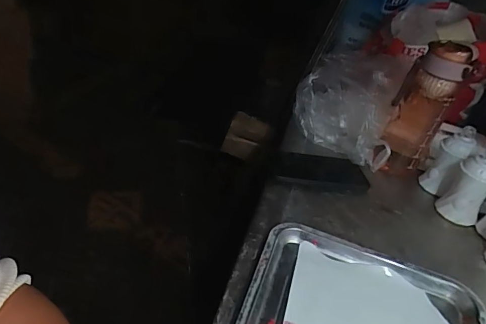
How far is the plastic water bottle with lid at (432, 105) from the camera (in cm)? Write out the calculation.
Edges: (457, 43), (384, 169)
True span ~ 23.7 cm
Span in pixels = sqrt((457 - 384)**2 + (169 - 43)**2) = 146 px
Focal length ~ 400 px
Depth = focal length * true span / span in pixels = 400 * 23.7 / 146 = 64.9 cm
